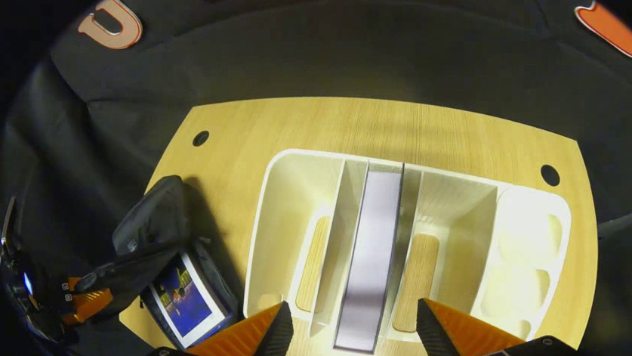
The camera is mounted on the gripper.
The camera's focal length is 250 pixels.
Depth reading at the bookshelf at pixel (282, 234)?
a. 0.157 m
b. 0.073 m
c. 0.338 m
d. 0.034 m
c. 0.338 m
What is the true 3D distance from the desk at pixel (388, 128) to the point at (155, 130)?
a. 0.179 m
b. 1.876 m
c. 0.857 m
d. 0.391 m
c. 0.857 m
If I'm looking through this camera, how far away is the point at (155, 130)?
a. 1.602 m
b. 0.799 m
b. 0.799 m
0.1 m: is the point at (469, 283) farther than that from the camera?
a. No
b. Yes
b. Yes
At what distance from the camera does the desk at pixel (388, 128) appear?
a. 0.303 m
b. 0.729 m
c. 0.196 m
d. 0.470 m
d. 0.470 m
